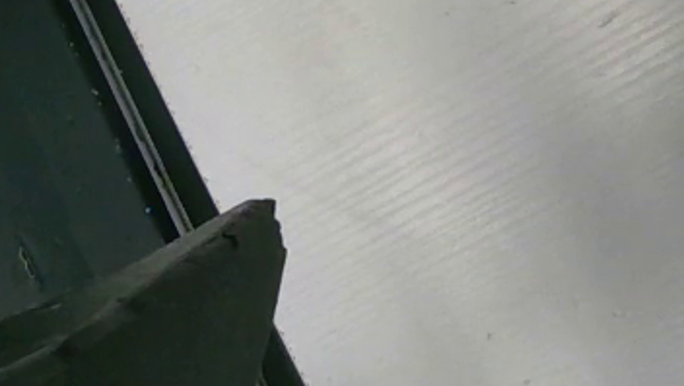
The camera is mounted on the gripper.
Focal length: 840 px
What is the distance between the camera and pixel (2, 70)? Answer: 14.9in or so.
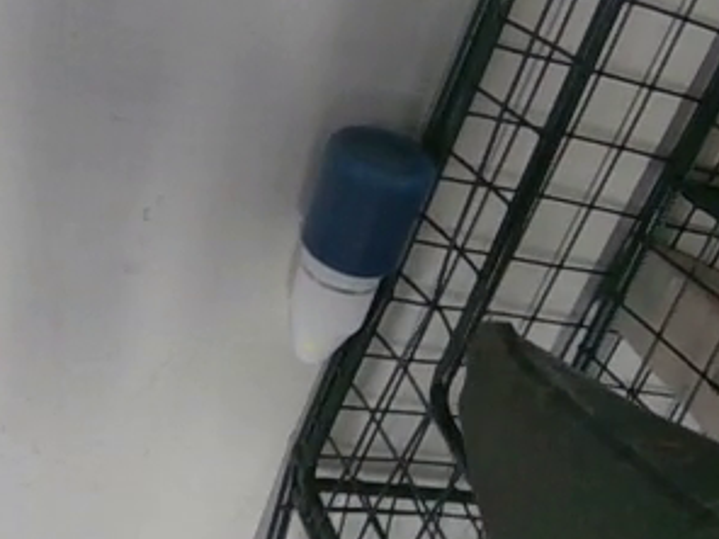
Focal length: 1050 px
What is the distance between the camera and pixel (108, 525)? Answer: 9.6in or so.
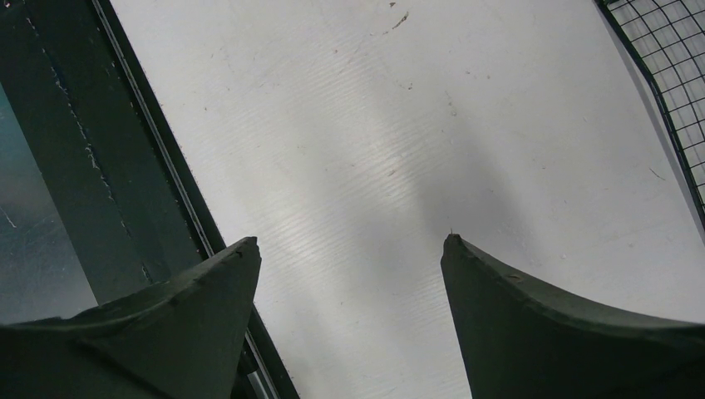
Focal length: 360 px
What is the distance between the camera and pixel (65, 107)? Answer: 14.2in or so.
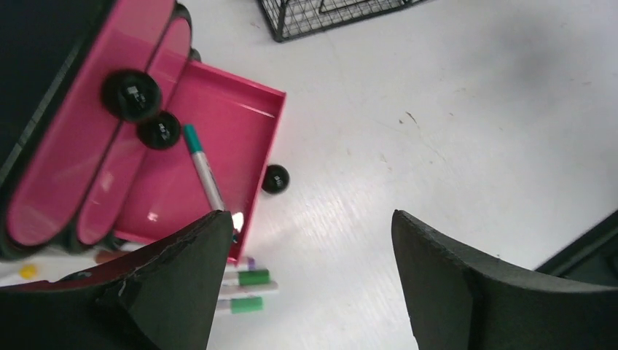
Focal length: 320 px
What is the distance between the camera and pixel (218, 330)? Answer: 11.8in or so.
